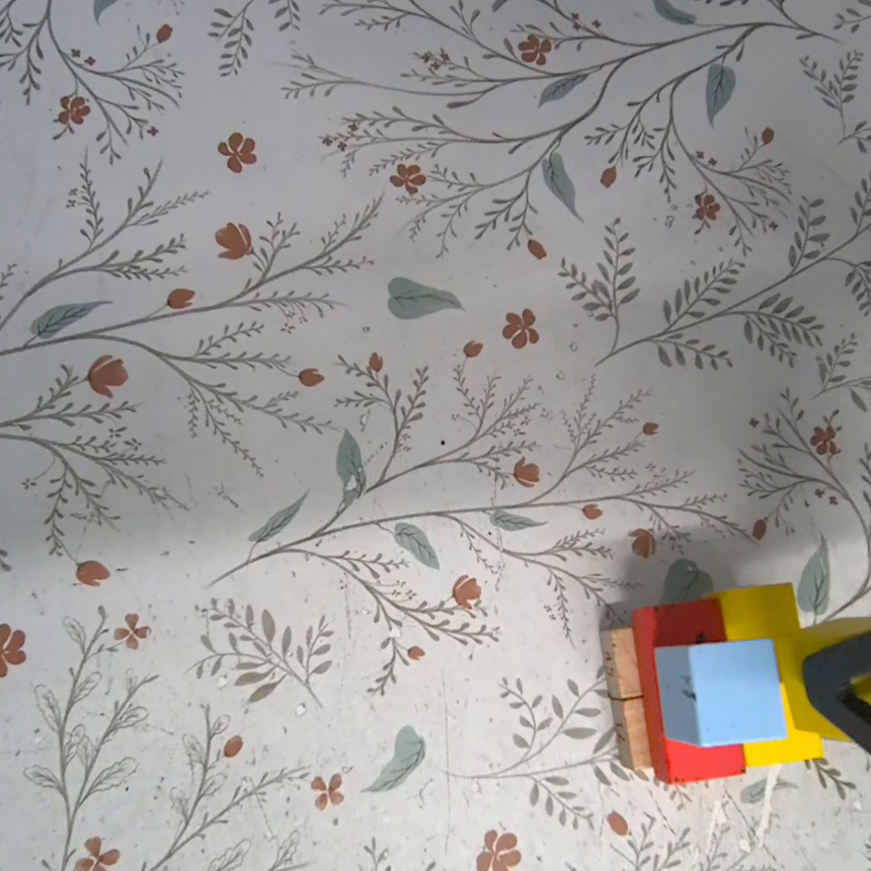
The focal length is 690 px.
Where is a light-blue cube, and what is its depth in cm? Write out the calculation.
Location: (721, 699)
Edge pixels: (660, 700), (780, 688)
Size in the image = √((780 - 660)² + (700 - 688)²) = 121 px
True size ≈ 3.8 cm
Depth = focal length × true size / size in the image = 690 × 3.8 / 121 = 21.7 cm
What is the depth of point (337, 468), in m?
0.278
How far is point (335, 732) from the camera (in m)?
0.261
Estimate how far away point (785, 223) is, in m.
0.321
